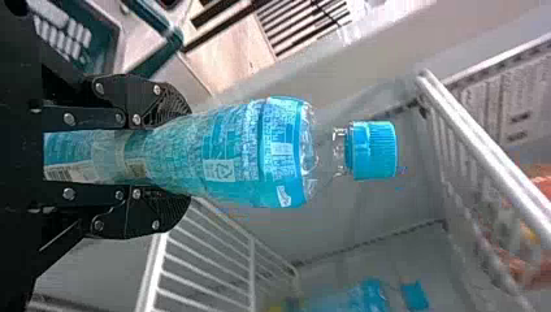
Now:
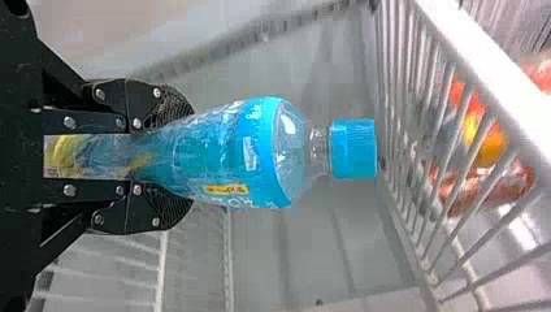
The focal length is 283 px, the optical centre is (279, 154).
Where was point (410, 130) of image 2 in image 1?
[471, 210]
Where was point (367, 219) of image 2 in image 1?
[436, 283]
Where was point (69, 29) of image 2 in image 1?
hidden
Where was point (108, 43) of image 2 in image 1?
hidden
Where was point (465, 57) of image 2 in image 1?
[513, 190]
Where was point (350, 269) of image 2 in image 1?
out of view
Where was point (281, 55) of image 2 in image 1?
hidden
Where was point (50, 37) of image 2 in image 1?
hidden
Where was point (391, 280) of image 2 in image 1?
out of view
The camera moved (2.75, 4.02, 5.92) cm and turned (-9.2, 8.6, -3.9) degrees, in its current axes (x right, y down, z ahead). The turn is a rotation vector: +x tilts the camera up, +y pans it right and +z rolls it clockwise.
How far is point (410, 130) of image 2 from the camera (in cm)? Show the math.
Match in image 1: (471, 210)
Lens distortion: small
Without the rotation = (471, 210) rotated by (9.2, -8.6, 3.9) degrees = (409, 171)
Parallax in y = 171 - 130 = 41 px
Pixels from centre = 171 - 154 = 17 px
Depth = (focal length * move down - pixels from centre * move ahead) / parallax = (283 * 4.02 - 17 * 5.92) / 41 = (1137.66 - 100.64) / 41 = 1037.02 / 41 = 25.3 cm
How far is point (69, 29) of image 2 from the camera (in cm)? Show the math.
Match in image 1: hidden, so can't triangulate
Estimated depth: about 22.9 cm
